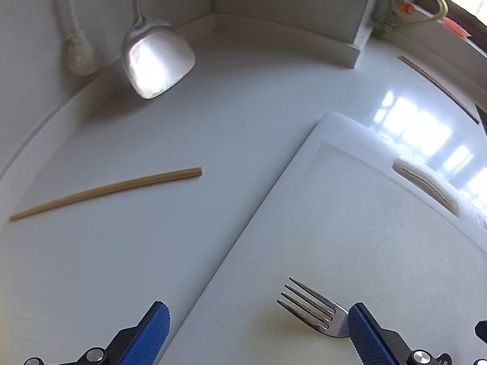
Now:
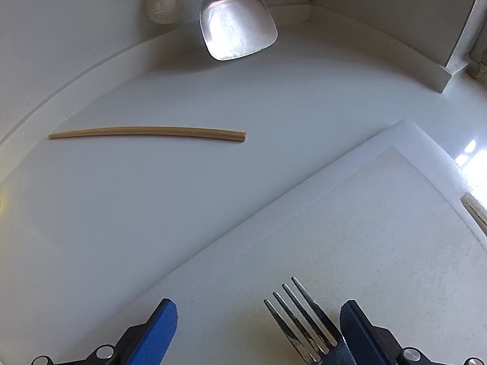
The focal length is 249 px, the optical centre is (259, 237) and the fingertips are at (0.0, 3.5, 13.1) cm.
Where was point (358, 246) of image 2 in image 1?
[323, 236]
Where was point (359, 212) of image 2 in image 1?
[315, 208]
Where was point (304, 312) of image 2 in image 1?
[305, 299]
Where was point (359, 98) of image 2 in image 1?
[284, 100]
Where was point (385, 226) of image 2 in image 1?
[337, 212]
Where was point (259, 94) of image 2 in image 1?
[197, 124]
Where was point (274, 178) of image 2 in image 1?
[238, 201]
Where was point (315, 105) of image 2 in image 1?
[248, 120]
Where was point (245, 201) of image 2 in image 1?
[223, 228]
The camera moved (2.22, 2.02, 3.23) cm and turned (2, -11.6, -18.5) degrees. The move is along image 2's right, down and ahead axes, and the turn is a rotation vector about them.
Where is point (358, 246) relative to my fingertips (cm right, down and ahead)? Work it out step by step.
In image 1: (323, 236)
Lens distortion: small
Corrected for the turn = (323, 236) rotated by (-2, 11.6, 18.5) degrees = (375, 275)
Parallax in y = 275 - 246 = 29 px
Pixels from centre = 275 - 237 = 38 px
Depth = (focal length * move down - pixels from centre * move ahead) / parallax = (249 * 2.02 - 38 * 3.23) / 29 = (502.98 - 122.74) / 29 = 380.24 / 29 = 13.1 cm
Right of the camera: about 5.5 cm
Down from the camera: about 0.5 cm
From the fingertips = (right, down, depth) - fingertips = (5.5, 0.5, 13.1) - (0.0, 3.5, 13.1) = (5.5, -3.0, 0.0) cm
If I closed now, would that point be between the fingertips? no
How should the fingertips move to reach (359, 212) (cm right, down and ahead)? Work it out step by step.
In image 1: (315, 208)
Lens distortion: small
Corrected for the turn = (315, 208) rotated by (-2, 11.6, 18.5) degrees = (376, 244)
Parallax in y = 244 - 212 = 32 px
Pixels from centre = 244 - 237 = 7 px
Depth = (focal length * move down - pixels from centre * move ahead) / parallax = (249 * 2.02 - 7 * 3.23) / 32 = (502.98 - 22.61) / 32 = 480.37 / 32 = 15.0 cm
Right of the camera: about 6.5 cm
Down from the camera: about -1.6 cm
From the fingertips = (right, down, depth) - fingertips = (6.5, -1.6, 15.0) - (0.0, 3.5, 13.1) = (6.5, -5.1, 1.9) cm
If I closed now, would that point be between the fingertips? no
